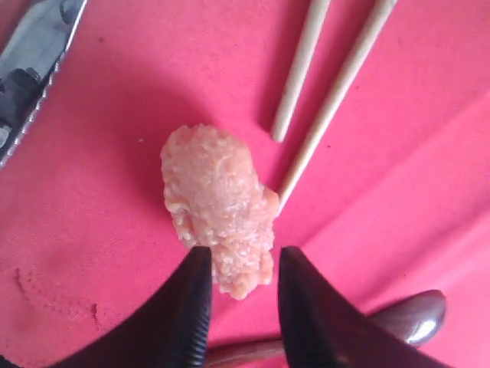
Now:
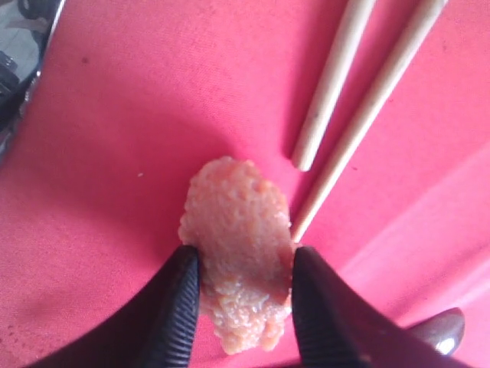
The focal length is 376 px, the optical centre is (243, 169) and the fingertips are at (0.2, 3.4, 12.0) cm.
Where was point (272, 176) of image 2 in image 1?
[252, 146]
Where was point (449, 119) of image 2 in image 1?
[410, 105]
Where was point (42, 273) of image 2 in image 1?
[59, 227]
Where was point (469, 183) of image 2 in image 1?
[434, 164]
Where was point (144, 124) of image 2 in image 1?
[146, 96]
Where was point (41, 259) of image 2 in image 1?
[59, 213]
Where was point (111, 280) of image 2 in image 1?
[115, 236]
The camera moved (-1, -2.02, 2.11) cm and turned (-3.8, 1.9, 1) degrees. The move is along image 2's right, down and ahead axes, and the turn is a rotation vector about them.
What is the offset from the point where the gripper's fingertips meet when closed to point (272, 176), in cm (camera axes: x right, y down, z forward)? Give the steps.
Match in image 1: (252, 146)
Lens distortion: small
With the camera's turn undone = (252, 146) rotated by (3.8, -1.9, -1) degrees = (239, 121)
Disparity in y = 121 - 176 = -55 px
Pixels from centre = 121 - 169 = -48 px
Depth = (focal length × move down - pixels from centre × move ahead) / disparity = (376 × (-2.02) - (-48) × 2.11) / (-55) = (-759.52 - (-101.28)) / (-55) = -658.24 / (-55) = 12.0 cm
Right of the camera = (x - centre x) × depth / focal length = (272 - 243) × 12.0 / 376 = 0.9 cm
Down from the camera = (y - centre y) × depth / focal length = (176 - 169) × 12.0 / 376 = 0.2 cm
From the fingertips = (right, down, depth) - fingertips = (0.9, 0.2, 12.0) - (0.2, 3.4, 12.0) = (0.7, -3.2, 0.0) cm
Between the fingers? no
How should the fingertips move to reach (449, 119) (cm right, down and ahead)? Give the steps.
Match in image 1: (410, 105)
Lens distortion: small
With the camera's turn undone = (410, 105) rotated by (3.8, -1.9, -1) degrees = (396, 77)
Disparity in x = 396 - 449 = -53 px
Pixels from centre = 396 - 243 = 153 px
Depth = (focal length × move right - pixels from centre × move ahead) / disparity = (376 × (-1) - 153 × 2.11) / (-53) = (-376 - 322.83) / (-53) = -698.83 / (-53) = 13.2 cm
Right of the camera = (x - centre x) × depth / focal length = (449 - 243) × 13.2 / 376 = 7.2 cm
Down from the camera = (y - centre y) × depth / focal length = (119 - 169) × 13.2 / 376 = -1.8 cm
From the fingertips = (right, down, depth) - fingertips = (7.2, -1.8, 13.2) - (0.2, 3.4, 12.0) = (7.0, -5.2, 1.2) cm
Between the fingers? no
